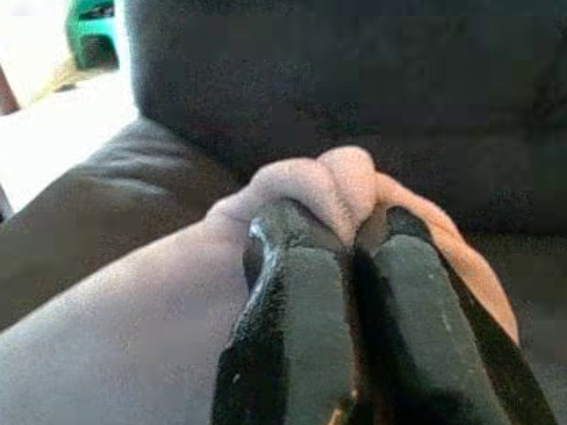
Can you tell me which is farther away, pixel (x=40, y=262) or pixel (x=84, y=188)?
pixel (x=84, y=188)

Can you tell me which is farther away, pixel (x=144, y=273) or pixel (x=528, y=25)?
pixel (x=528, y=25)

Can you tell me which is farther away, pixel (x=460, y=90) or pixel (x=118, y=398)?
pixel (x=460, y=90)

